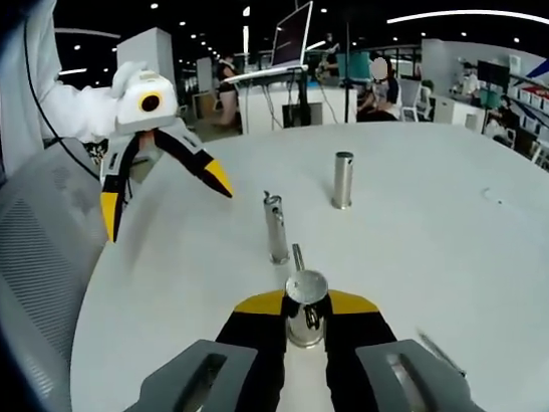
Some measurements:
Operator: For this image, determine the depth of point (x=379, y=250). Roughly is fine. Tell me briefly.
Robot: 18 cm, roughly.
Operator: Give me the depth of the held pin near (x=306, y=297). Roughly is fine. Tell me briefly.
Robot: 9 cm, roughly.
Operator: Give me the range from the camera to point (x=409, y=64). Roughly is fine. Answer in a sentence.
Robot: Point (x=409, y=64) sits about 348 cm away.
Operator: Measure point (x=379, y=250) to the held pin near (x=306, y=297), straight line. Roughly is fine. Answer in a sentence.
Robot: I get 13 cm.
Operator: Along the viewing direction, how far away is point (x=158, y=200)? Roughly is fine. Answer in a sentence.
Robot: That's 31 cm.
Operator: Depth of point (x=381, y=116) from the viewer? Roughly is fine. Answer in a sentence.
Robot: I'd estimate 203 cm.
